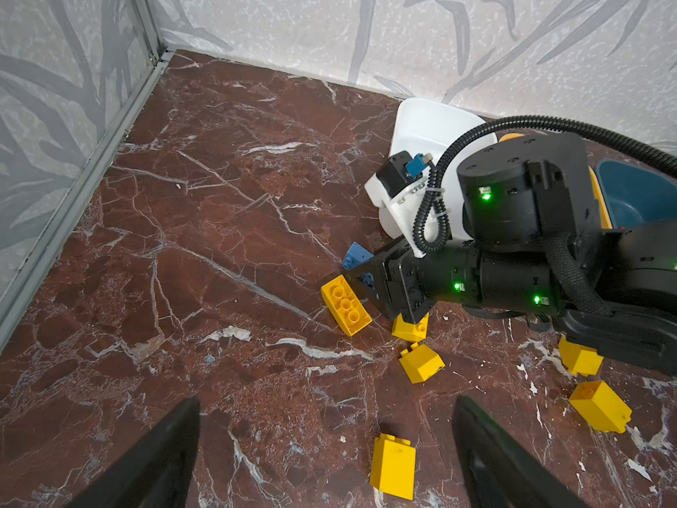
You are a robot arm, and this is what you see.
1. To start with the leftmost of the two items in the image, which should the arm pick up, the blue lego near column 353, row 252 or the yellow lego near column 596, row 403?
The blue lego.
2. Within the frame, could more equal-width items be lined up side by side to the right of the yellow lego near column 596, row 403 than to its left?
No.
